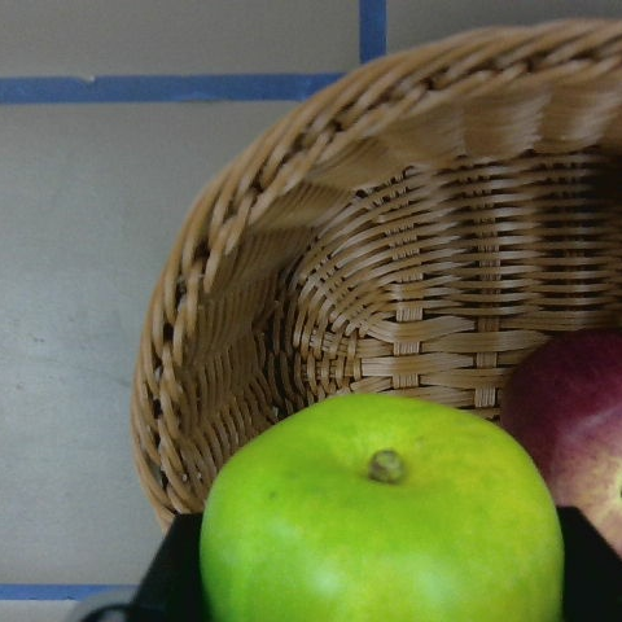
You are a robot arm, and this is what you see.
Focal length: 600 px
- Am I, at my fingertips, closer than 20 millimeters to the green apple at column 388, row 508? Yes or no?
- no
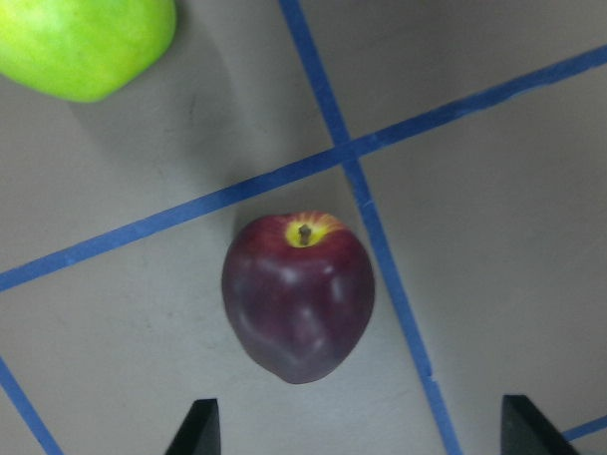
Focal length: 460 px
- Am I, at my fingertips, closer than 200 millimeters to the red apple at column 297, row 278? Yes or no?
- yes
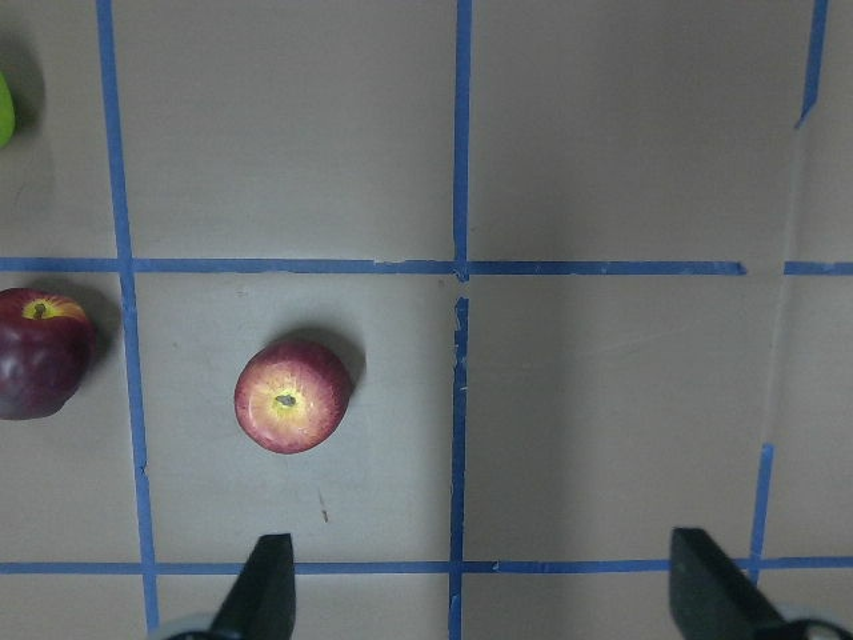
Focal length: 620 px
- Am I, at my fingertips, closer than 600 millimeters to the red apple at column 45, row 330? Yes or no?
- yes
